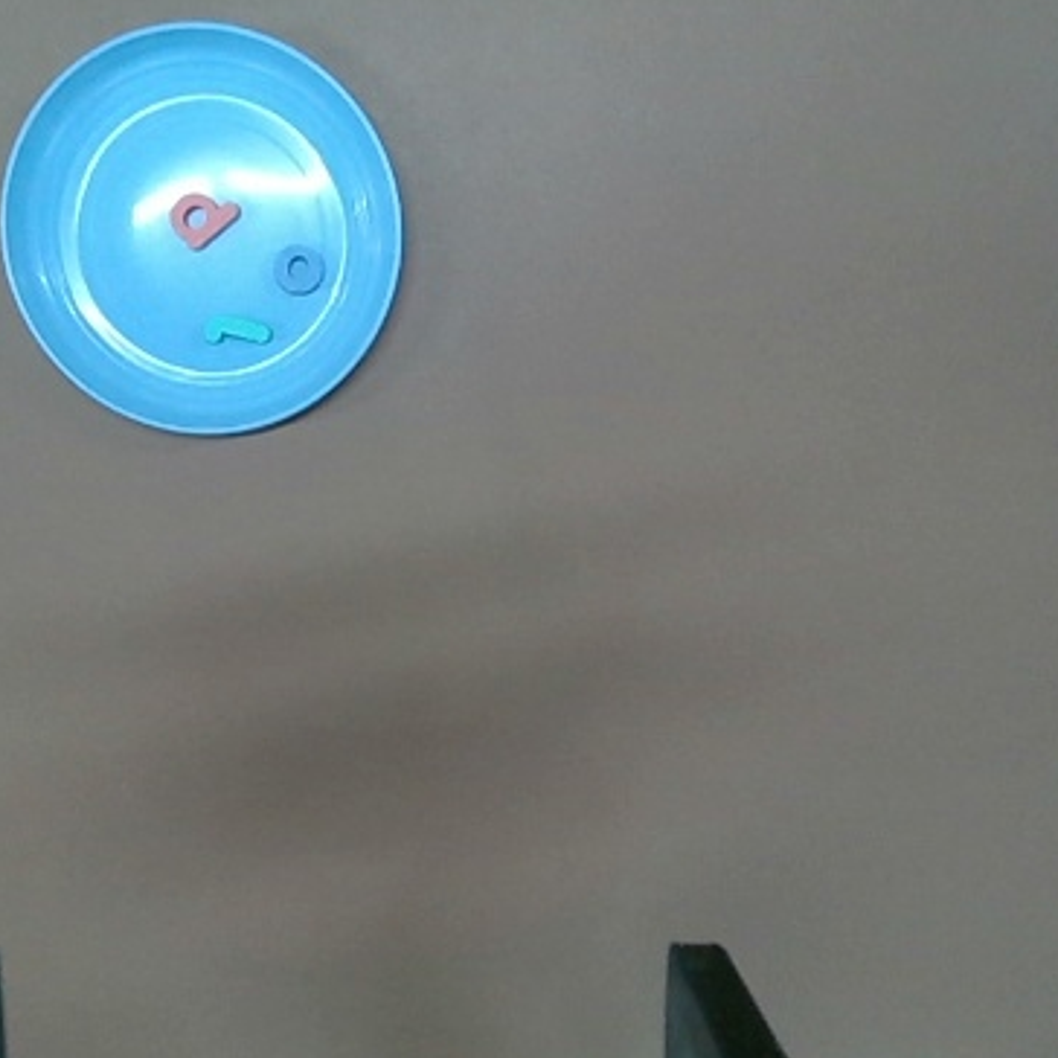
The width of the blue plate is 196 millimeters.
